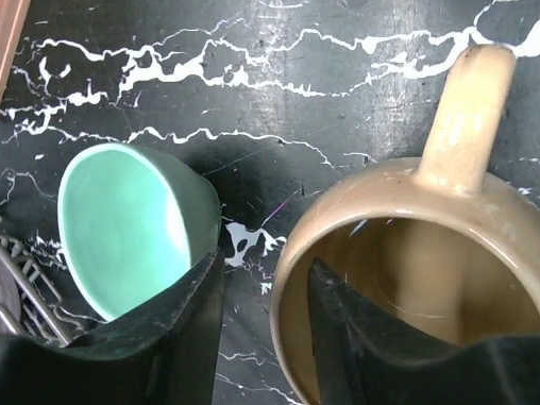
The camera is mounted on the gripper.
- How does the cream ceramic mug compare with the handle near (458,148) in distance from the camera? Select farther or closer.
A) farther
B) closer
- A
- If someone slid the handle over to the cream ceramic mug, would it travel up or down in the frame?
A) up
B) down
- B
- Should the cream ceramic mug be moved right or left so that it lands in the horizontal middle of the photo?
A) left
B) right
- A
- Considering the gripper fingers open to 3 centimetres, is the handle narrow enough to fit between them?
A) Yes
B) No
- A
